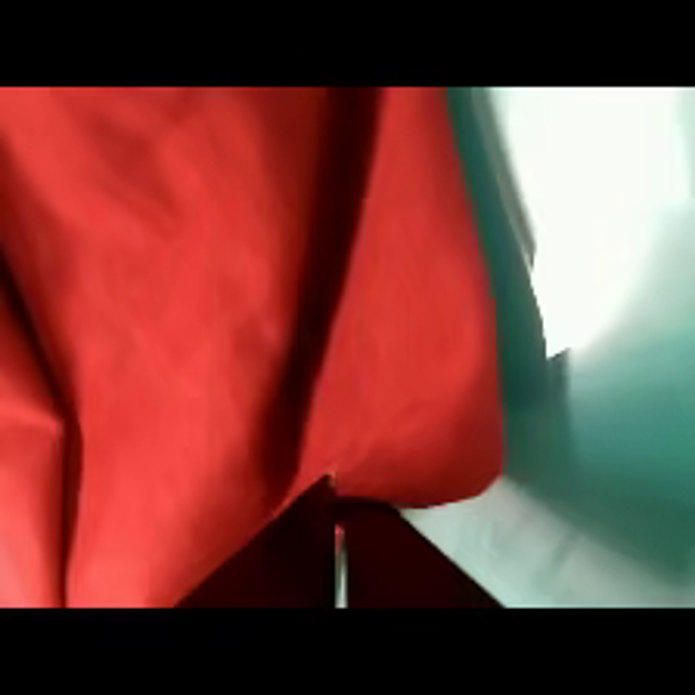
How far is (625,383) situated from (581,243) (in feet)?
0.089

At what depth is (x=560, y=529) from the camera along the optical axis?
0.149 meters

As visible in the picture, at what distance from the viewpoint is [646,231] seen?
0.122 m

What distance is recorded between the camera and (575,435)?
141 millimetres

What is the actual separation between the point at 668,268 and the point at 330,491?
0.077 m

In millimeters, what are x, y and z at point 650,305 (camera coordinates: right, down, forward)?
(61, -14, 126)

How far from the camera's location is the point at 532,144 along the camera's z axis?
0.130 metres

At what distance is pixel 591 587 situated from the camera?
148mm

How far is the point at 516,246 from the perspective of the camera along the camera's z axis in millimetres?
136

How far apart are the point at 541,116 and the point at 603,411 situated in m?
0.056

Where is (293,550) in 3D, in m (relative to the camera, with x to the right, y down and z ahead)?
(-0.001, 0.029, 0.124)

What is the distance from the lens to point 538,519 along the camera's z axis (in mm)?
152

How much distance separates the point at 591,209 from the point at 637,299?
18mm

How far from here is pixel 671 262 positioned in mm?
122

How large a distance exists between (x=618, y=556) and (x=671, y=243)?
0.062 meters

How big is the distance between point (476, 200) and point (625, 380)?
0.145 feet

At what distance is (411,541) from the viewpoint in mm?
127

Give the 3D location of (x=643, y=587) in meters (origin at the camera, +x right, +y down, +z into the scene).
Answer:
(0.068, 0.040, 0.141)
